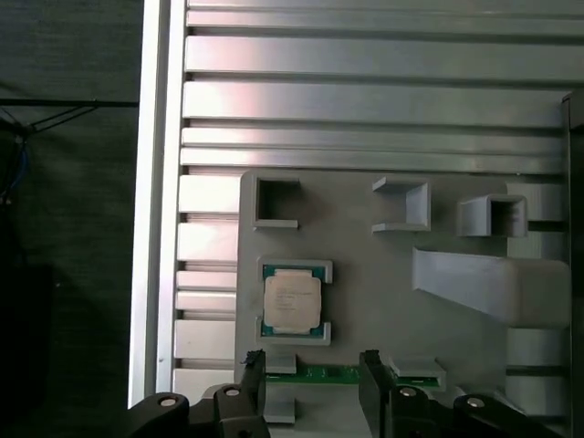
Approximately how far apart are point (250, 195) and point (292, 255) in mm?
59

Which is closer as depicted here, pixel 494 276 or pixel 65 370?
pixel 494 276

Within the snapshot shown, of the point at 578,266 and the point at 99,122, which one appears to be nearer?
the point at 578,266

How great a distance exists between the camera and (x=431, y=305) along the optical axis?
0.950 feet

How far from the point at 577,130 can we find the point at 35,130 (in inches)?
49.27

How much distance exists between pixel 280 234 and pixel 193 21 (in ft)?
0.648

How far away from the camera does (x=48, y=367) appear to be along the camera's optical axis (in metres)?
1.113

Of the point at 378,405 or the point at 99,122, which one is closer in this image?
the point at 378,405

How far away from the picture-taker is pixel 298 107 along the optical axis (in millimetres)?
303

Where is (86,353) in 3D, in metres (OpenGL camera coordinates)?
(-0.634, -0.407, -1.114)

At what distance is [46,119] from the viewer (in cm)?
105.6

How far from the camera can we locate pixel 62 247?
3.715ft

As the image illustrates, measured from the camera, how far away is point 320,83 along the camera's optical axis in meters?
0.304

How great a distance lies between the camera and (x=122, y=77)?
1162 millimetres

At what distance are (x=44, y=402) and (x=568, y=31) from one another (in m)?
1.471

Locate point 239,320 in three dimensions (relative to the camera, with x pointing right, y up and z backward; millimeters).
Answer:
(-40, -78, -289)

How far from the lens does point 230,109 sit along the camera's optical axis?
303 millimetres

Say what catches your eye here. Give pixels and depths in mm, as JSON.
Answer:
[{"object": "small square silver-topped cpu", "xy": [292, 303], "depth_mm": 275}, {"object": "grey plastic fixture block", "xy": [383, 265], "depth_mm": 291}, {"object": "long green memory stick", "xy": [339, 374], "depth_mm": 273}]
